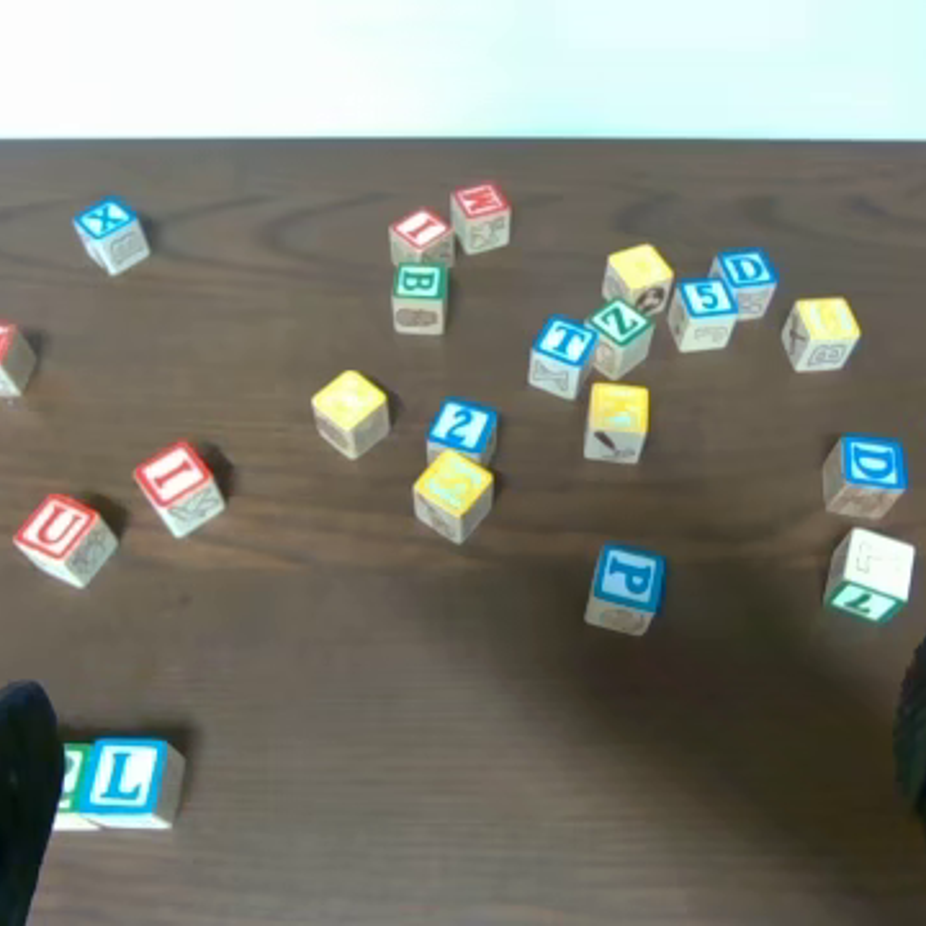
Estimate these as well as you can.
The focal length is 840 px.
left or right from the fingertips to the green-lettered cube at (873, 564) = right
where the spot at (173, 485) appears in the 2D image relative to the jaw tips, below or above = above
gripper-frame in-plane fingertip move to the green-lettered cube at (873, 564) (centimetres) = 18.8 to the right / 13.8 down
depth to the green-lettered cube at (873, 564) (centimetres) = 39.3
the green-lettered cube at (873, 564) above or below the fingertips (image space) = above
